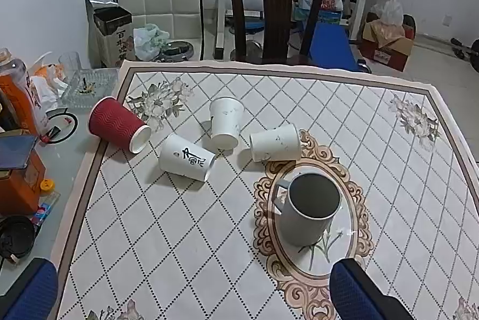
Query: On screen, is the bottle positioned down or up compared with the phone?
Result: Up.
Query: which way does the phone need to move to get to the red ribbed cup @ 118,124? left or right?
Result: Right.
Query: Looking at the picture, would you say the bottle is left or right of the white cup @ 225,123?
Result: Left.
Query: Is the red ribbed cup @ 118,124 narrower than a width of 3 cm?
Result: No.
